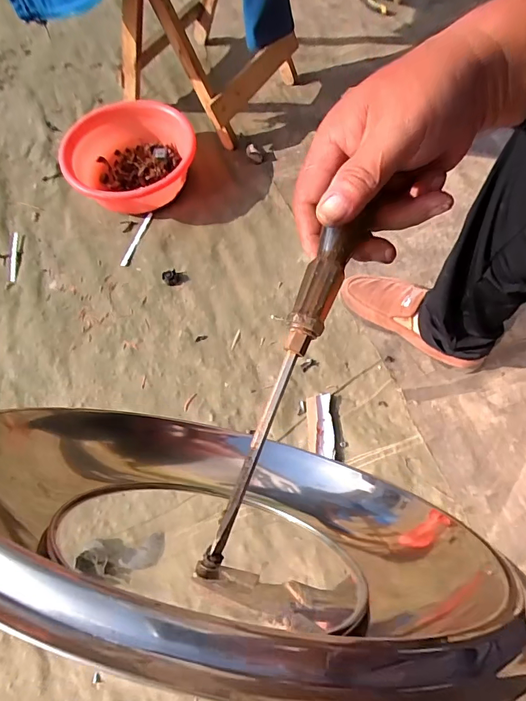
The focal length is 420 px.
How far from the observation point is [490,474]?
2.084 feet

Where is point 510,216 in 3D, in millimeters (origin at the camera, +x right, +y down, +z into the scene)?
(254, -138, 433)

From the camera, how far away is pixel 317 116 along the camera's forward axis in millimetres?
929

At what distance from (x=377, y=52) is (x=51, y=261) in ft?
2.941

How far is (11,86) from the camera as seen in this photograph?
1032 mm

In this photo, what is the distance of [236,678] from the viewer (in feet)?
0.292

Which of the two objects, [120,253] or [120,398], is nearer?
[120,398]

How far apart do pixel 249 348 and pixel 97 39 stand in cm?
94.8

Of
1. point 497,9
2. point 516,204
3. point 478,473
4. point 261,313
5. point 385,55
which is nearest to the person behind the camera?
point 497,9

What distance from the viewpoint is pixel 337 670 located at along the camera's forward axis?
0.096 metres

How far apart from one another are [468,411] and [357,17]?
3.329 feet

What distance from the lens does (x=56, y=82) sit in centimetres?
103.1

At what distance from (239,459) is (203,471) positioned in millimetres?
27

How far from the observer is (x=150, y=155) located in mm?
881

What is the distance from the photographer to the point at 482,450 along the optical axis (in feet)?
2.150

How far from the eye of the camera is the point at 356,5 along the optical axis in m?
1.083

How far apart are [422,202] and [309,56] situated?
103.6cm

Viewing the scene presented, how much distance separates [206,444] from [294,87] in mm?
993

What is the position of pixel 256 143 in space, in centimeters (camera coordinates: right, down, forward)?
(-1.3, -44.7, 91.3)

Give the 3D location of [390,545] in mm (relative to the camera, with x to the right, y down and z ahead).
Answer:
(63, 97, 209)

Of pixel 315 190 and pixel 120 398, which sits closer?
pixel 315 190

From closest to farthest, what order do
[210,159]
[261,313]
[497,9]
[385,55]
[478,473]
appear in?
[497,9]
[478,473]
[261,313]
[210,159]
[385,55]

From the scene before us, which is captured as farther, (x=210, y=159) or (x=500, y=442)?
(x=210, y=159)
